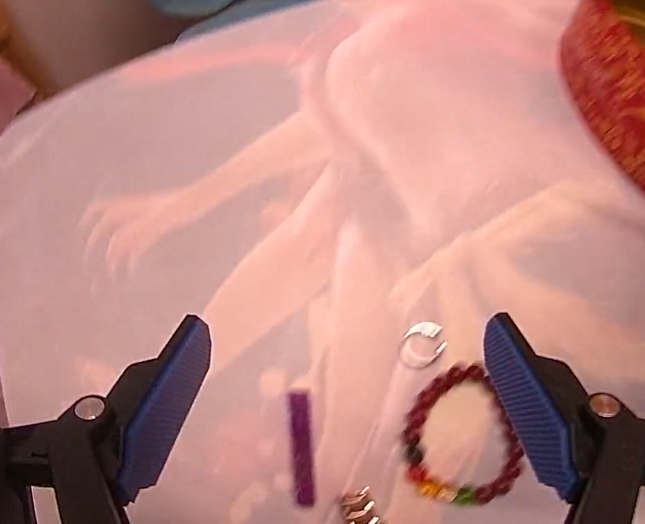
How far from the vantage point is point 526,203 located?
0.791ft

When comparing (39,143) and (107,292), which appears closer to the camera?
(107,292)

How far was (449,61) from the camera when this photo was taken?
286mm

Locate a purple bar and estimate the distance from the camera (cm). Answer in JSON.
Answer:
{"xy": [300, 449], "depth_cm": 19.9}

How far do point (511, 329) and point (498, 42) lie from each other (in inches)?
11.35

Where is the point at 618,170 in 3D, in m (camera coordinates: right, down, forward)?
(0.211, -0.060, 0.246)

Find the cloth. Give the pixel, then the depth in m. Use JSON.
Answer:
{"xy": [225, 187], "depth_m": 0.256}

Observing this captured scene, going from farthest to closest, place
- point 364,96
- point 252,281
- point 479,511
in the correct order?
point 364,96 → point 252,281 → point 479,511

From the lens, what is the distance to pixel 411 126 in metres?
0.265

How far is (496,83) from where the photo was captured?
277 mm

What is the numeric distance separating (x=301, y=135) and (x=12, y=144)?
0.253 metres

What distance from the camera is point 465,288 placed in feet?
0.739

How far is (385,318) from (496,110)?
0.168 m

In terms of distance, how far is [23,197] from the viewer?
26.3 centimetres

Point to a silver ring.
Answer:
(422,344)

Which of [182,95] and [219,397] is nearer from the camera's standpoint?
[219,397]

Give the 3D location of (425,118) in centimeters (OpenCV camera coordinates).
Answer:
(6.9, -9.5, 26.7)

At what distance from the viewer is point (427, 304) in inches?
8.80

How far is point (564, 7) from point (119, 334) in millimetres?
463

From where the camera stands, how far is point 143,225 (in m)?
0.249
